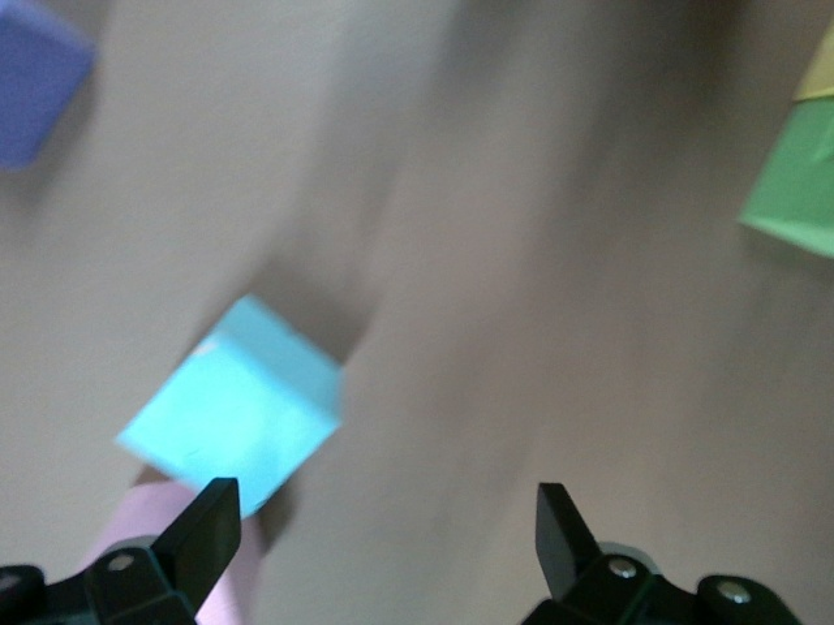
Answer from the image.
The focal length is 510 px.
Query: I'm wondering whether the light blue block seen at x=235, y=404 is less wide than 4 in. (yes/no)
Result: Yes.
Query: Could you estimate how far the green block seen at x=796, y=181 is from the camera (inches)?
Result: Approx. 9.3 in.
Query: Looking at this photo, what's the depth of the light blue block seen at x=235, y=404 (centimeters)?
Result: Approx. 19.6 cm.
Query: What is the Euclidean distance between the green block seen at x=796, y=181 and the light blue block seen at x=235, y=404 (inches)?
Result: Approx. 10.7 in.
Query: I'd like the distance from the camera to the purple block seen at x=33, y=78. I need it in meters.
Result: Approx. 0.186 m.
